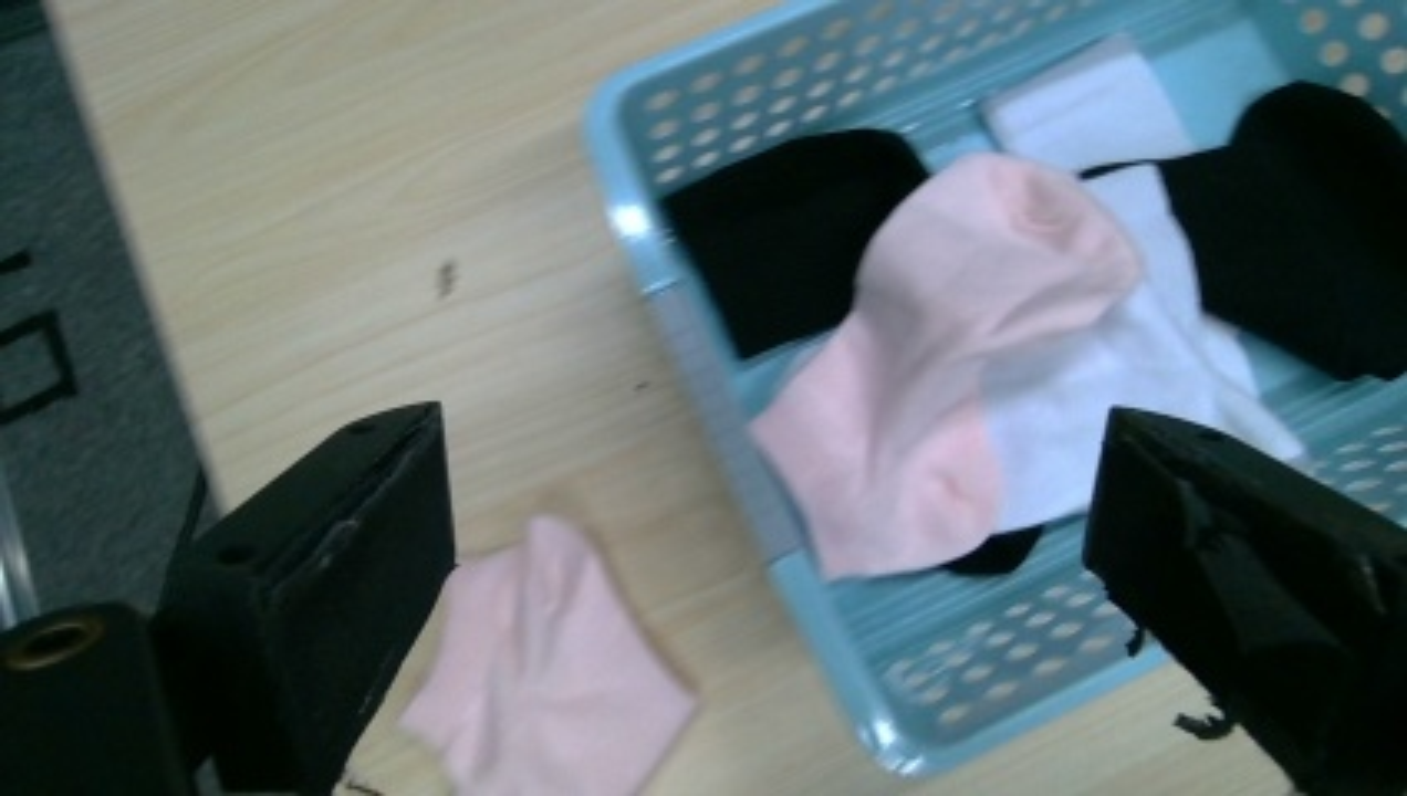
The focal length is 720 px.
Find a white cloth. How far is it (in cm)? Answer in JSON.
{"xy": [1086, 117], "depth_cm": 28.9}
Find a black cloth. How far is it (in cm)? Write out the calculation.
Location: (774, 223)
Edge pixels: (704, 284), (926, 172)
Size in pixels = √((926 - 704)² + (284 - 172)²) = 249 px
Real size ≈ 9.4 cm
Distance from the camera = focal length · real size / size in pixels = 720 · 9.4 / 249 = 27.2 cm
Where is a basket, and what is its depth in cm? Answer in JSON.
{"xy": [960, 658], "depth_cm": 23.1}
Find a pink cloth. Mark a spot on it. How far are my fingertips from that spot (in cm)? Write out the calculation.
Where the fingertips would meet: pixel (764, 446), depth ≈ 11.4 cm
Pink cloth: pixel (549, 708), depth ≈ 26.5 cm
Forward = object depth - fingertip depth = 26.5 - 11.4 = 15.1 cm
Right of the fingertips ≈ -6.7 cm
Down from the fingertips ≈ 10.7 cm
Total distance = √(forward² + right² + down²) = √(15.1² + (-6.7)² + 10.7²) = 19.7 cm
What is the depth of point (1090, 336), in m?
0.253
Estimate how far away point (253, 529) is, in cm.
6.3
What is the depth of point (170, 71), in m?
0.300
